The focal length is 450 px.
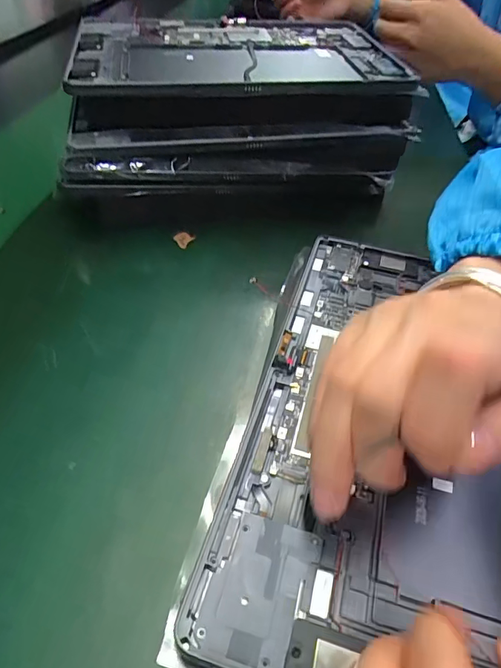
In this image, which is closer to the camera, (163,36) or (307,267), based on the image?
(307,267)

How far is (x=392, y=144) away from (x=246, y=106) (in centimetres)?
11.3

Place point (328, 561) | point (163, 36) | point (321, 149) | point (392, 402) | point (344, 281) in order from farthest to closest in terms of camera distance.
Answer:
1. point (163, 36)
2. point (321, 149)
3. point (344, 281)
4. point (328, 561)
5. point (392, 402)

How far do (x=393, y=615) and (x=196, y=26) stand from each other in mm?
457

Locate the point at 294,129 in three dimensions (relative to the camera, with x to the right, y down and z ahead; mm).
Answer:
(32, -147, 325)

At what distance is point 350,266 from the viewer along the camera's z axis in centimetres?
30.1

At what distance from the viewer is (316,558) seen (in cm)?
16.7

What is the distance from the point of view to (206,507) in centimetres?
17.9

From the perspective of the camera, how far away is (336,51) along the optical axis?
0.39 metres

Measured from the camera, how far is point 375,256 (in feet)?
1.02

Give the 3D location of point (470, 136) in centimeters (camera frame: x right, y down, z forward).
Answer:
(37.2, -33.4, 76.7)

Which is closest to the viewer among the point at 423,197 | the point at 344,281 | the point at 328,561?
the point at 328,561

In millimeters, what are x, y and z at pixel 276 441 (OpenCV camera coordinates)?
(12, 48, 202)

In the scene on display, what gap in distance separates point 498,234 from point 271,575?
18.2 centimetres

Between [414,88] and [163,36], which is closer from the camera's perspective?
[414,88]

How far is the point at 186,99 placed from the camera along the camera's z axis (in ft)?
1.01

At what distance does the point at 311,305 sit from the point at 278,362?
0.194 feet

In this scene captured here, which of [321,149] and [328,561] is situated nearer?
[328,561]

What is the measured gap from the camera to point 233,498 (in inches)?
7.07

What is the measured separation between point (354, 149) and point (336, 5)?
60.8 centimetres

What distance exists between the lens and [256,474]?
19.0cm

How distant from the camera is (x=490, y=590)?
19.5cm

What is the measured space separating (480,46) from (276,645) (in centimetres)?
57.0
